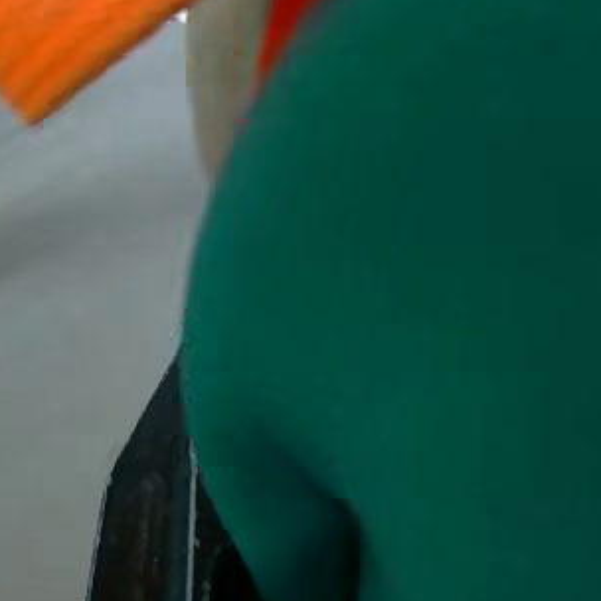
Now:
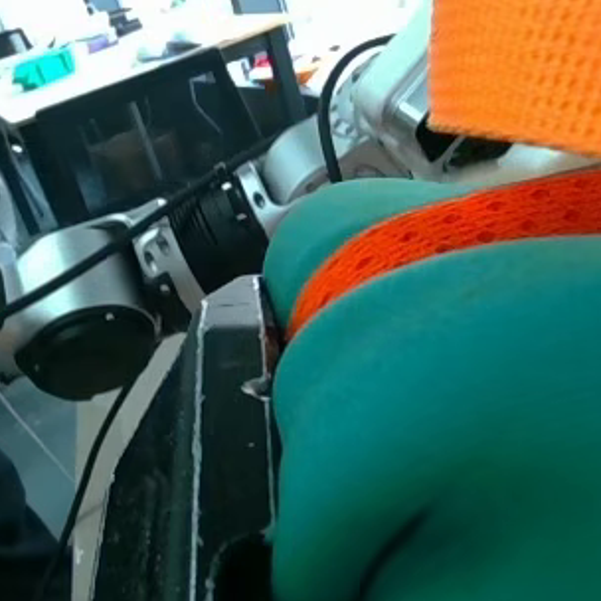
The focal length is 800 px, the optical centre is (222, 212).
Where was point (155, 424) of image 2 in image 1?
on the gripper
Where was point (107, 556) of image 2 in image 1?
on the gripper
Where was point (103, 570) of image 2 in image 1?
on the gripper
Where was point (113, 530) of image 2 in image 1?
on the gripper
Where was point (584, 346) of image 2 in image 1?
on the gripper
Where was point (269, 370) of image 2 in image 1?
on the gripper
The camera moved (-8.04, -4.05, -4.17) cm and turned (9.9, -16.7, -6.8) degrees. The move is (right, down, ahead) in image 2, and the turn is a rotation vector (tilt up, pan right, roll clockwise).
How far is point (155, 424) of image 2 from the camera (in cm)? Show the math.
Same point in image 1: it moves with the camera, so can't triangulate
Estimated depth ≈ 7.3 cm
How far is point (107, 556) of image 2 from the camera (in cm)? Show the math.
Same point in image 1: it moves with the camera, so can't triangulate
Estimated depth ≈ 6.3 cm
